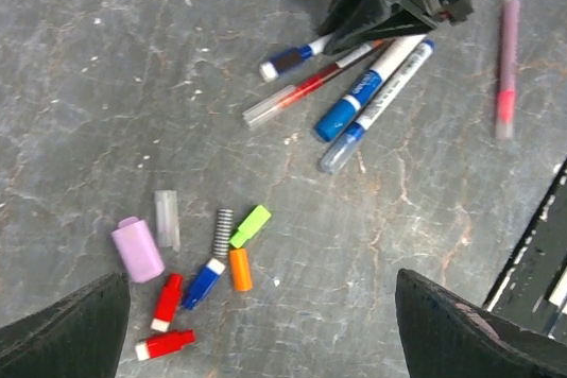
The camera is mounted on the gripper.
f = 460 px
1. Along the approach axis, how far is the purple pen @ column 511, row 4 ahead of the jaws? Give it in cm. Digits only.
29.5
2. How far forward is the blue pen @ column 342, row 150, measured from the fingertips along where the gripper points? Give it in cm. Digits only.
18.2
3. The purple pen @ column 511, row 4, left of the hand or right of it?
right
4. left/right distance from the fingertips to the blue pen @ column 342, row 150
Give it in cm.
right 6.1
